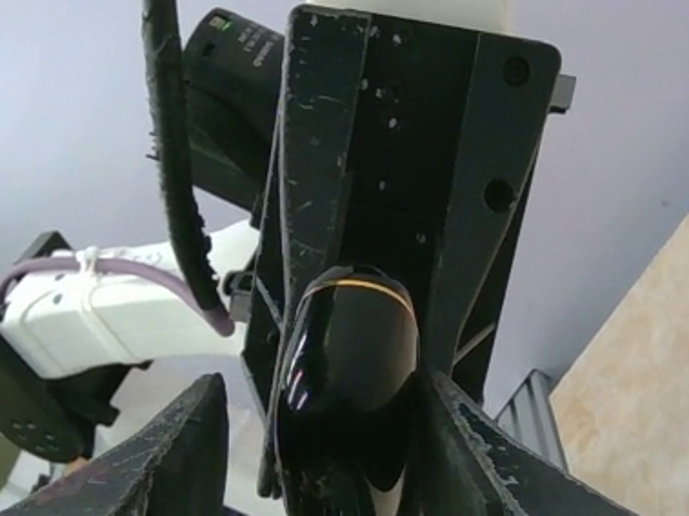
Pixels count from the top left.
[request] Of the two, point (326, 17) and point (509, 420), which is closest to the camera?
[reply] point (326, 17)
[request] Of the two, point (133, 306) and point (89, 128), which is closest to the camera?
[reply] point (133, 306)
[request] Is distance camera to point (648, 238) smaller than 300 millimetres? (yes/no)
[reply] no
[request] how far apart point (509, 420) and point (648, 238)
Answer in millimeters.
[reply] ~229 millimetres
